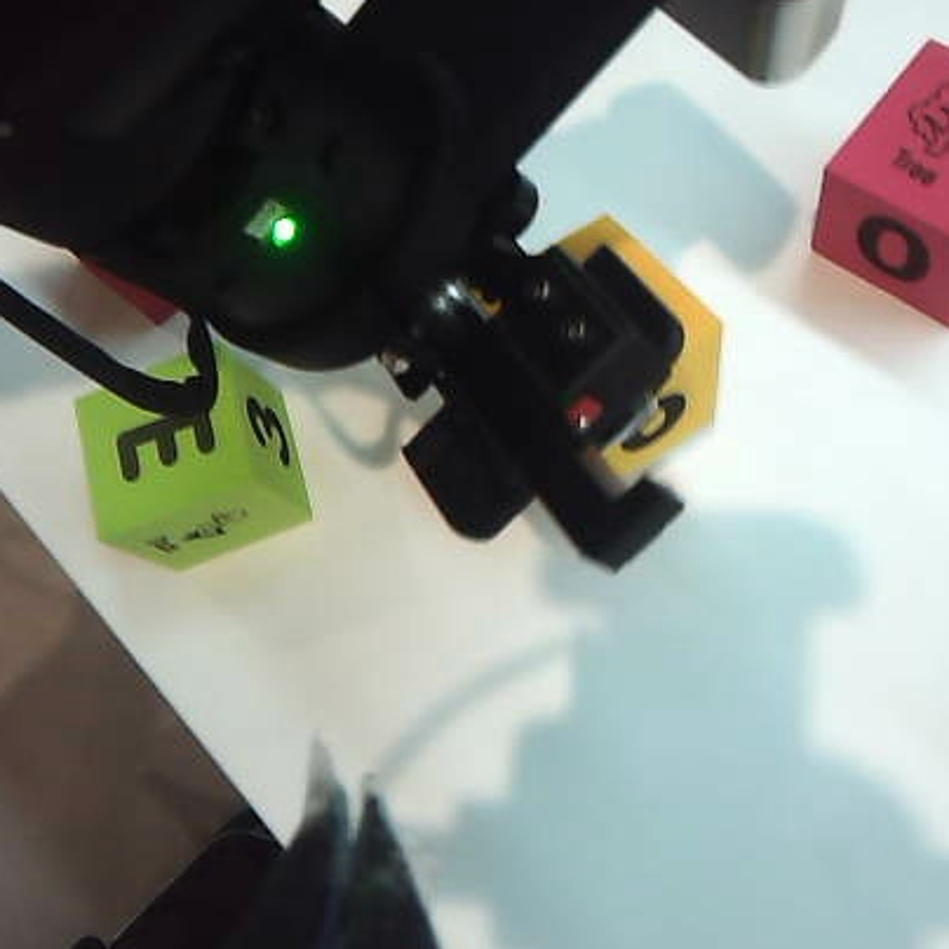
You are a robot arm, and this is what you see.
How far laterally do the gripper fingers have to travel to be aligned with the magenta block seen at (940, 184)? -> Right 13.7 centimetres.
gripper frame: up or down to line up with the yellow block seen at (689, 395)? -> Down.
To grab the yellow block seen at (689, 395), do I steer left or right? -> Right.
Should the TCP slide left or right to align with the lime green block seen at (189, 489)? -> Left.
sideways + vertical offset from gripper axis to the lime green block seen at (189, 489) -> Left 7.3 centimetres, then down 10.6 centimetres.
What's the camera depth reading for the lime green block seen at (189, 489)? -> Around 31.8 centimetres.
